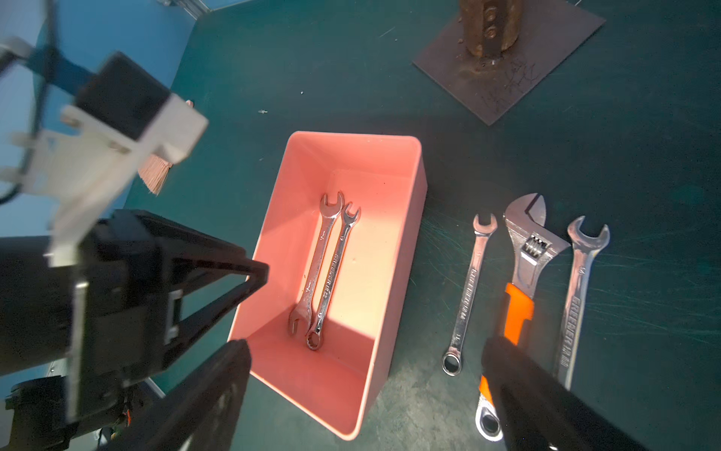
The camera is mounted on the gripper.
Operator: how much further forward from fingertips to the storage box at (x=331, y=379)
Use cm.
Robot: 10.0cm.
Operator: I need to know whether the orange-handled adjustable wrench at (x=537, y=245) is less than 10cm from the hand's fingertips. Write 1 for yes and 0 for no.
Robot: 0
Operator: The storage box at (x=331, y=379) relative to the end effector axis, up/down, as seen from the wrist camera, in cm?
Robot: 16.5cm down.
Operator: Robot hand: nearer to the combination wrench at (x=301, y=314) or to the silver open-ended wrench at (x=484, y=230)?
Robot: The silver open-ended wrench.
